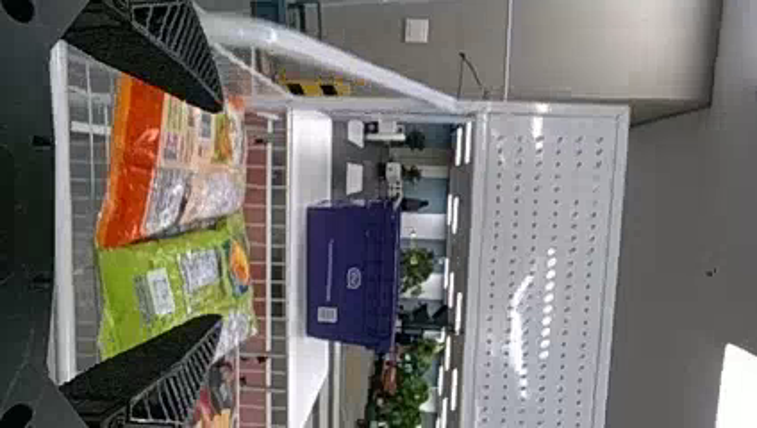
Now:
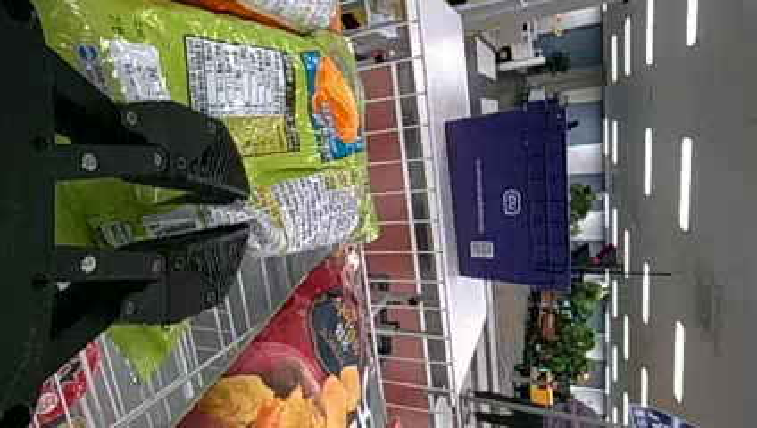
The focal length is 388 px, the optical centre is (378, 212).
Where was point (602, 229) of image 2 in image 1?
[441, 290]
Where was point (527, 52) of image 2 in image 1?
[391, 128]
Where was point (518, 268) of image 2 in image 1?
[354, 332]
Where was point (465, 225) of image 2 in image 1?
[315, 294]
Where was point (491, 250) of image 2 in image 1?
[335, 315]
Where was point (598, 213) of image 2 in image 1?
[439, 275]
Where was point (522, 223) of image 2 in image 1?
[359, 296]
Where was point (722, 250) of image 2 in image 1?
hidden
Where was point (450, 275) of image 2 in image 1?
[298, 336]
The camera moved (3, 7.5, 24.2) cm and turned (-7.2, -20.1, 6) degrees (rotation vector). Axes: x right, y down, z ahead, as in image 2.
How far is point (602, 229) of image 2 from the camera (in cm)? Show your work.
Match in image 1: (441, 290)
Lens distortion: small
With the camera's turn undone = (441, 290) rotated by (7.2, 20.1, -6) degrees = (600, 231)
Shift in x = 600 − 602 = -2 px, too small to triangulate
Depth by eye ≈ 862.6 cm
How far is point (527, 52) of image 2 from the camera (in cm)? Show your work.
Match in image 1: (391, 128)
Lens distortion: small
With the camera's turn undone = (391, 128) rotated by (7.2, 20.1, -6) degrees = (525, 58)
Shift in y = 58 − 52 = 6 px, too small to triangulate
Depth by eye ≈ 797.4 cm
